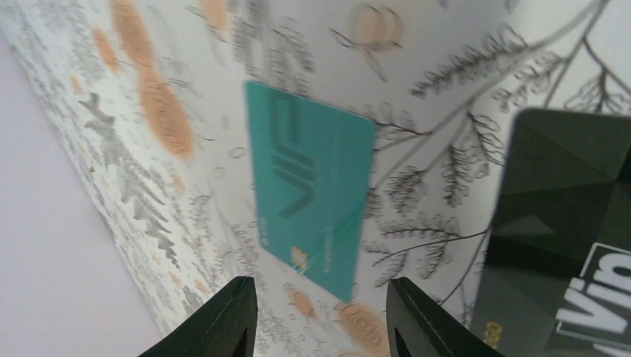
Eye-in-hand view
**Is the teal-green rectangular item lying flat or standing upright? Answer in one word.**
Flat

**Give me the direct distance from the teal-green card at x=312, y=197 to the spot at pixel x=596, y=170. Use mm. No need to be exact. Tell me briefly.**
Just about 82 mm.

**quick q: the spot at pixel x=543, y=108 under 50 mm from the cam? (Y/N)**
N.

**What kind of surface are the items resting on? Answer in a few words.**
A light floral-patterned surface

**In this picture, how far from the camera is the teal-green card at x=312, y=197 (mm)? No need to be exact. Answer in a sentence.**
I'd say 121 mm.

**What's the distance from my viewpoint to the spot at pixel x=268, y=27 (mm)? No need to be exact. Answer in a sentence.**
That's 98 mm.

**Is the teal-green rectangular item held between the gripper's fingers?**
No, the gripper's fingers are not holding it.

